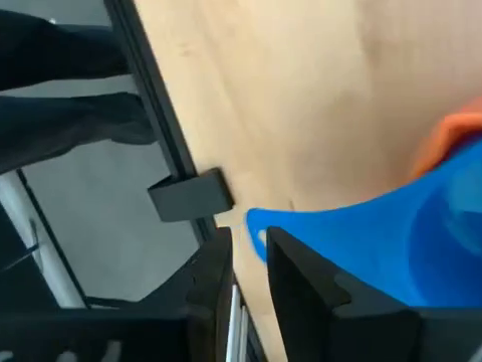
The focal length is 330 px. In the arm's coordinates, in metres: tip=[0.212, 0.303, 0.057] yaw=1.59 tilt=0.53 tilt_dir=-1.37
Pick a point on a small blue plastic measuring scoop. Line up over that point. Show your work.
Small blue plastic measuring scoop: pixel (441, 242)
Going straight down, the gripper lands at: (310, 168)
Offset right in the picture ≈ 0.060 m
Offset up in the picture ≈ -0.013 m
Picture right, in the arm's axes = (cos(yaw), sin(yaw)) = (cos(1.59), sin(1.59)) = (-0.019, 1.000)
Picture up, in the arm's axes = (-sin(yaw), cos(yaw)) = (-1.000, -0.019)
Move = offset right × picture right + offset up × picture up = 0.060 × (-0.019, 1.000) + (-0.013) × (-1.000, -0.019) = (0.012, 0.060) m
New position = tip + move = (0.212, 0.303) + (0.012, 0.060) = (0.224, 0.363) m
Length of the move = √(0.012² + 0.060²) = 0.061 m
Lined up before the move (within 0.02 m)? 0.061 ≥ 0.02, so no
